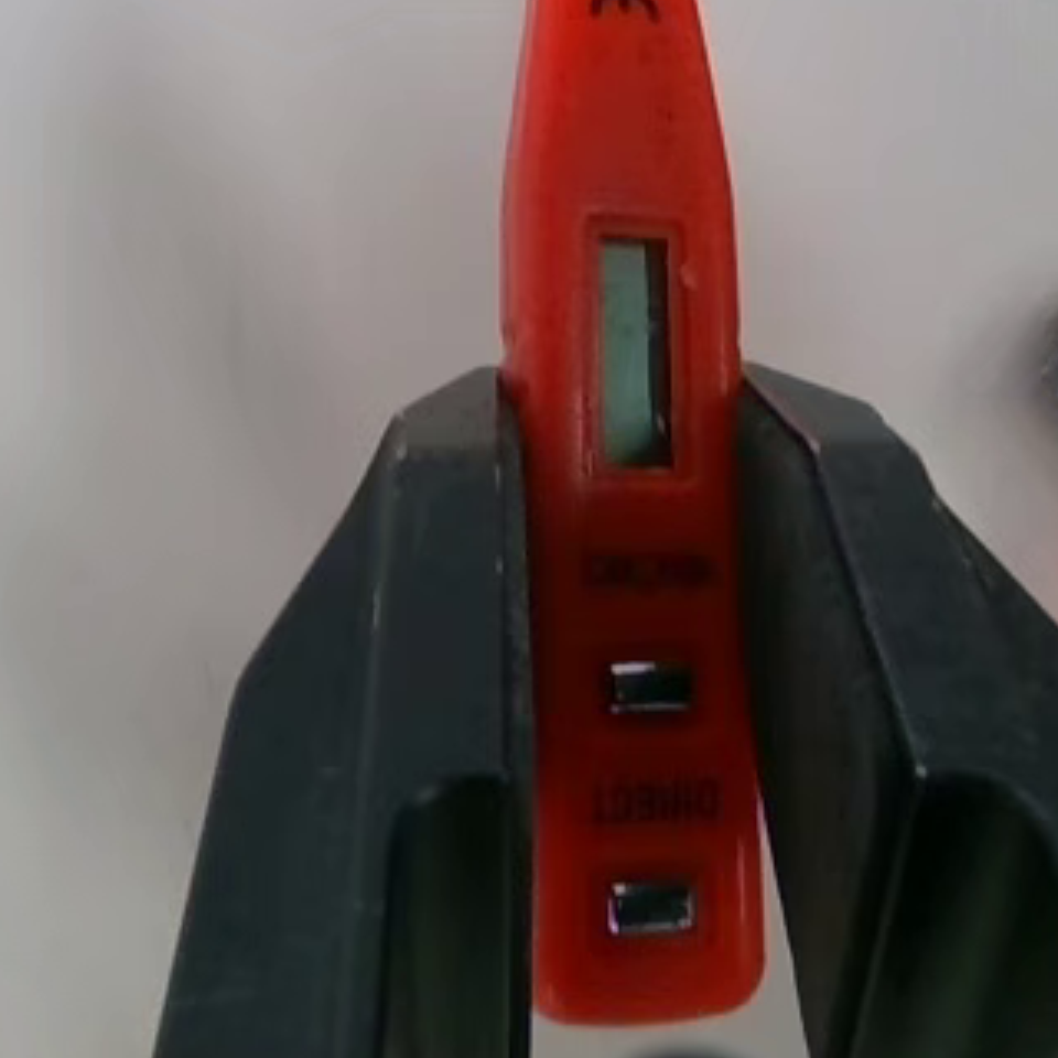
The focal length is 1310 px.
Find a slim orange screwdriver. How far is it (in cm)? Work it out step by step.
Position in the image: (619, 309)
Edges: (503, 291), (734, 281)
Size in the image = √((734 - 503)² + (291 - 281)²) = 231 px
Real size ≈ 1.6 cm
Depth = focal length × real size / size in the image = 1310 × 1.6 / 231 = 9.1 cm
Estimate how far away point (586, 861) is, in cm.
8.2
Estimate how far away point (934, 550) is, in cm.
7.0
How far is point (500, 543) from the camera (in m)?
0.071
